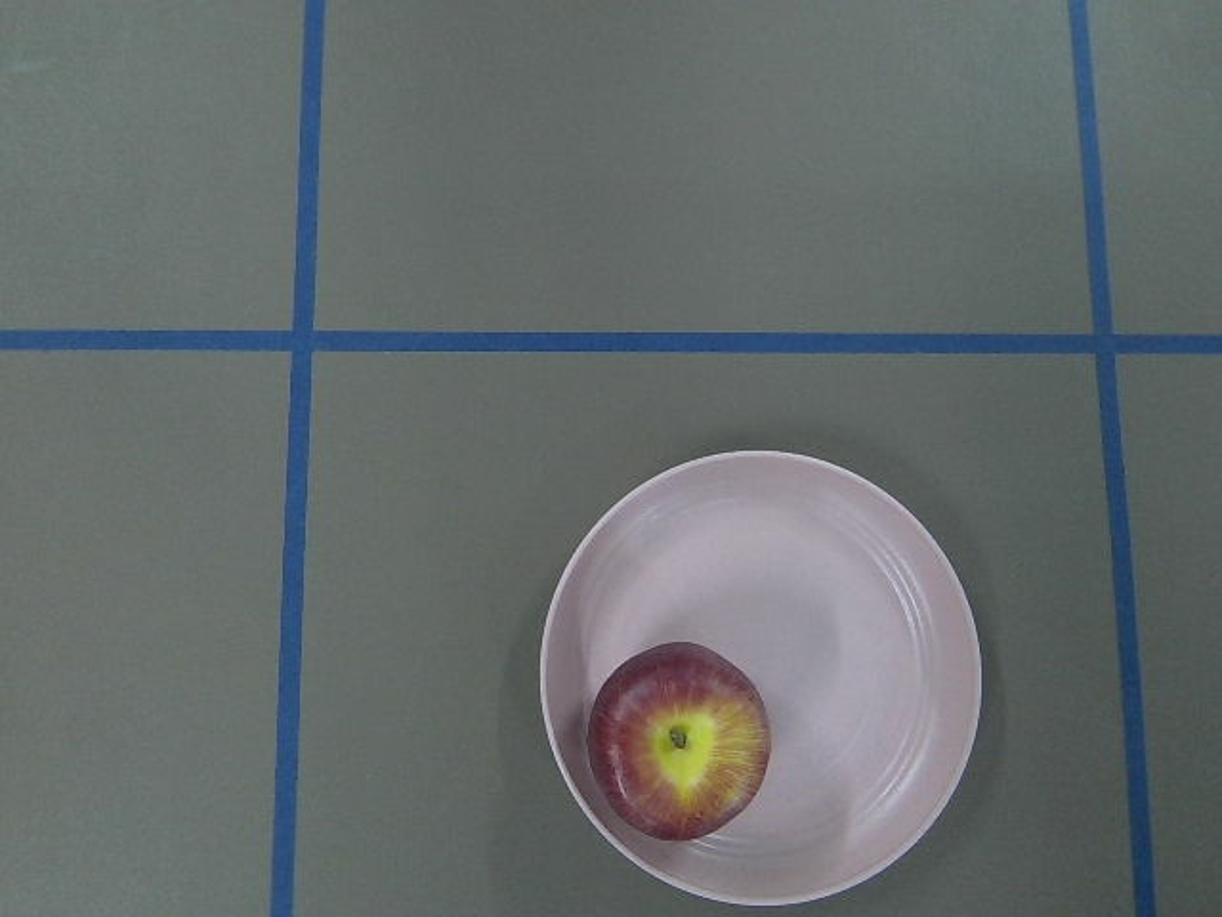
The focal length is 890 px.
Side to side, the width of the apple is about 7.5 centimeters.
